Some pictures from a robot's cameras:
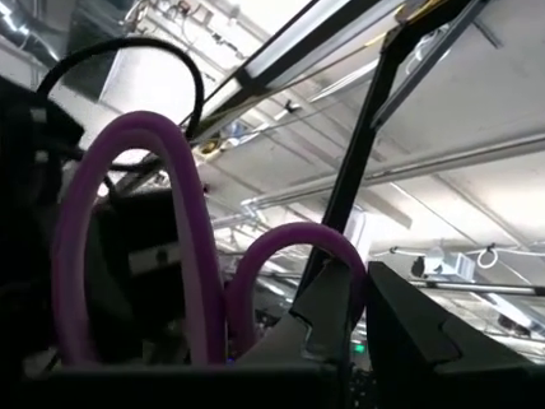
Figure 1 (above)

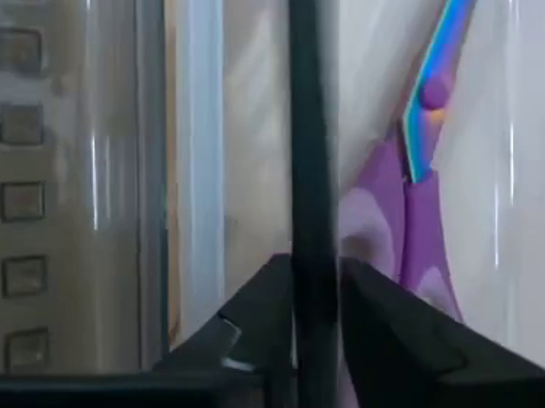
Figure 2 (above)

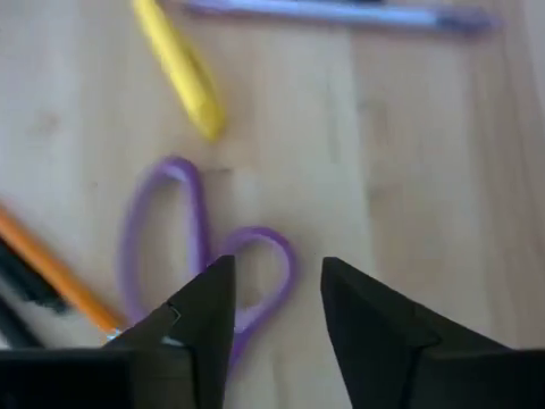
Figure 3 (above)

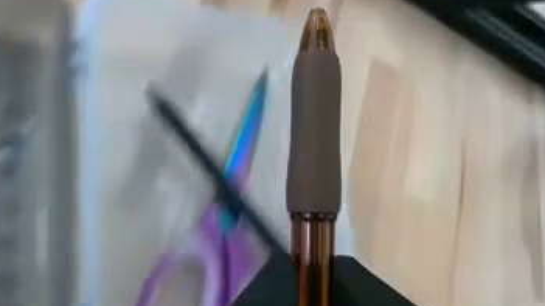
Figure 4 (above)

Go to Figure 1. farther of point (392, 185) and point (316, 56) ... Point (392, 185)
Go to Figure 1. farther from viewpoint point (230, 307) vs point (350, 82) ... Point (350, 82)
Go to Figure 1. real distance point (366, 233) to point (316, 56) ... 3.0m
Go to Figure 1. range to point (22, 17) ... 3.4m
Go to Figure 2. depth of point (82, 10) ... 0.1m
